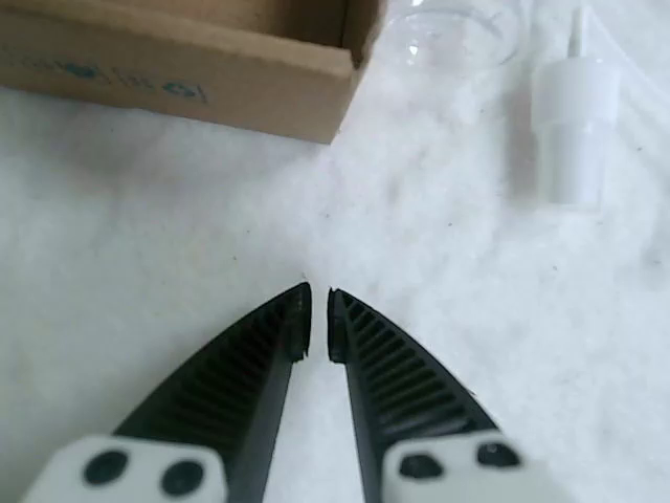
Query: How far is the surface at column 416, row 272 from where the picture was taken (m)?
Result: 0.148 metres
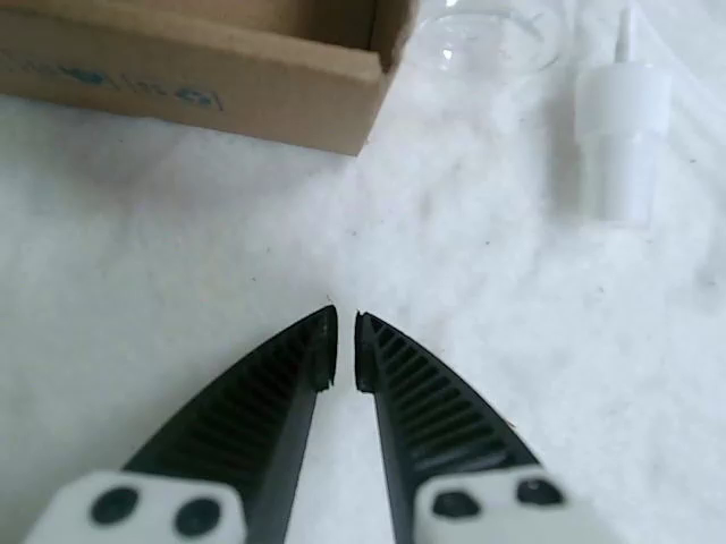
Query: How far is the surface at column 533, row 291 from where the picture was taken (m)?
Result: 0.151 metres
